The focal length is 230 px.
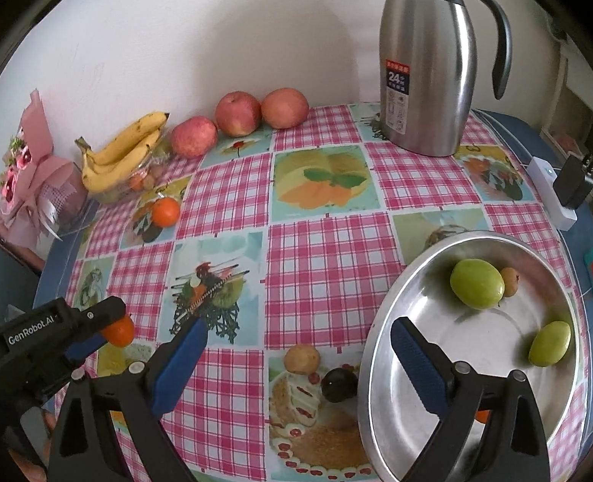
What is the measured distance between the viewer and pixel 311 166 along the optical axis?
0.876 feet

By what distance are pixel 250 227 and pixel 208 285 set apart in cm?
7.3

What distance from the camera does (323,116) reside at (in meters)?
0.333

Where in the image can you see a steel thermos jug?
(426,69)

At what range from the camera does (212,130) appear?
0.323 m

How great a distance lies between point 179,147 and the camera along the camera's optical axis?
0.314 m

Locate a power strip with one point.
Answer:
[551, 190]

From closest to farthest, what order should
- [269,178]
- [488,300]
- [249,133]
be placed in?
1. [488,300]
2. [269,178]
3. [249,133]

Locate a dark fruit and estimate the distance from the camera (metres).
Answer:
(339, 385), 0.132 metres

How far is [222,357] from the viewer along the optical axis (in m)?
0.174

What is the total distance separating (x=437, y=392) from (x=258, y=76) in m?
0.425

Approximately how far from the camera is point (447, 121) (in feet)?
0.675

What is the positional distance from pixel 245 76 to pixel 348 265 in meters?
0.339

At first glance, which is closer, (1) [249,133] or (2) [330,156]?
(2) [330,156]

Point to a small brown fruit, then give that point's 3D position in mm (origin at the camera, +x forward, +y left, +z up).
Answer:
(302, 358), at (146, -4, -81)

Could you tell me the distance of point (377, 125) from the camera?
304mm

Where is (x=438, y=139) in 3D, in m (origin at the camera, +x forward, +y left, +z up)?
(0.229, -0.173, 0.127)

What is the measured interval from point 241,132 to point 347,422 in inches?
15.22

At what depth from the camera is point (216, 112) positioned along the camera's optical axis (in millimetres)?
316

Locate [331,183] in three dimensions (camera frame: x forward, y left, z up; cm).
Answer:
(24.7, -3.8, 6.3)

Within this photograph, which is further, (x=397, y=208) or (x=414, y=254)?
(x=397, y=208)

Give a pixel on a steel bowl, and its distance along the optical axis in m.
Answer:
(412, 266), 0.151 m
